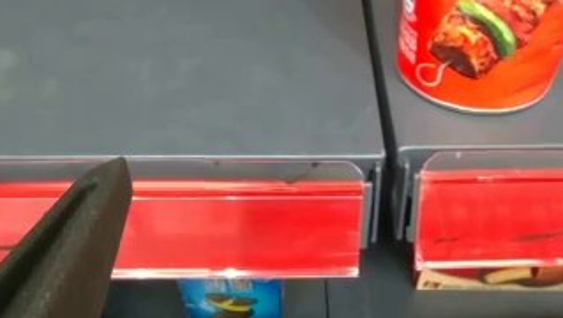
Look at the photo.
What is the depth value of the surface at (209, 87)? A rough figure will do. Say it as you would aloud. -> twenty-four centimetres
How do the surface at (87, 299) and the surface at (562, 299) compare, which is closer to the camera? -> the surface at (87, 299)
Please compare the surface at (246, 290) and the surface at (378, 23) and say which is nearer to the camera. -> the surface at (378, 23)
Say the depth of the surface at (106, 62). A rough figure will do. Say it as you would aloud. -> twenty-five centimetres
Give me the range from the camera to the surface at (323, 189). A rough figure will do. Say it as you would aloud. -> twenty-one centimetres
